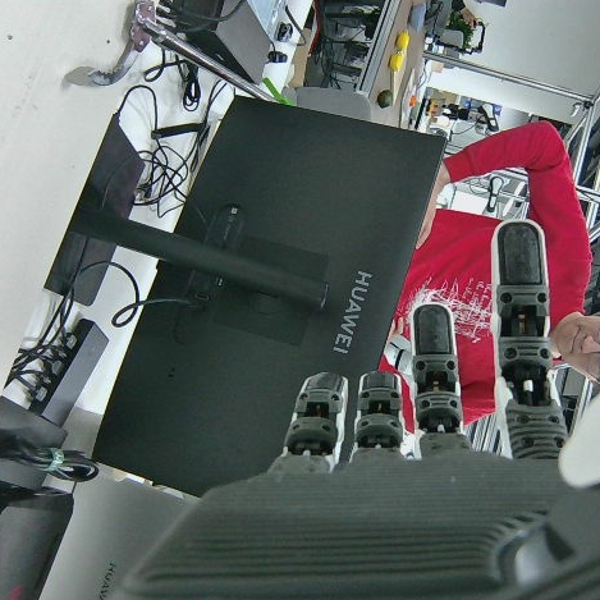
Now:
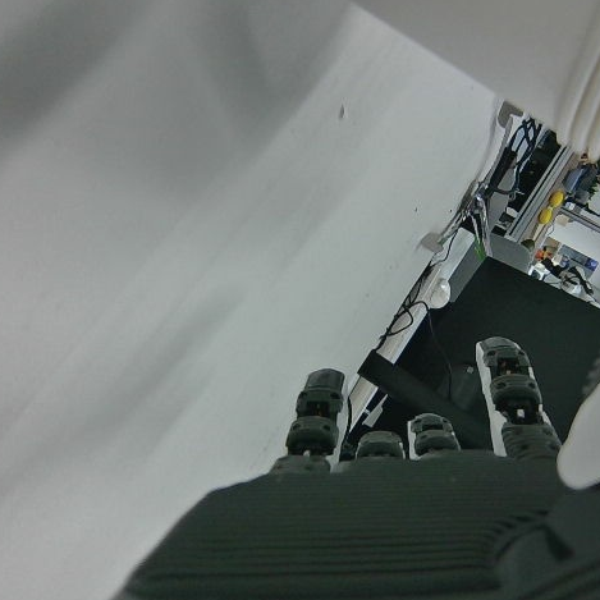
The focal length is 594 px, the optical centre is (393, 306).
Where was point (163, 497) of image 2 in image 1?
out of view
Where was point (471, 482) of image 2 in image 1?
on the gripper
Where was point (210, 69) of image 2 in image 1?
out of view
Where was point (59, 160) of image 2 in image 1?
out of view
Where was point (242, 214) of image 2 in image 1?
out of view
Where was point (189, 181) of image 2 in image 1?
out of view
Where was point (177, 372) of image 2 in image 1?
out of view
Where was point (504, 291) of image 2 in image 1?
[256, 126]
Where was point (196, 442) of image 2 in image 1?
out of view
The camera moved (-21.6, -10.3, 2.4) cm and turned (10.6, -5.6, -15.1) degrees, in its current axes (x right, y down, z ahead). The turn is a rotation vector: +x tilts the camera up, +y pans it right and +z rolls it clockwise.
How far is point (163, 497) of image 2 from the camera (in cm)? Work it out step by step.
In image 1: out of view, so can't triangulate
Estimated depth ~ 33.3 cm
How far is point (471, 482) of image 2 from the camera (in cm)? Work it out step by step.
In image 1: it moves with the camera, so can't triangulate
Estimated depth ~ 9.8 cm
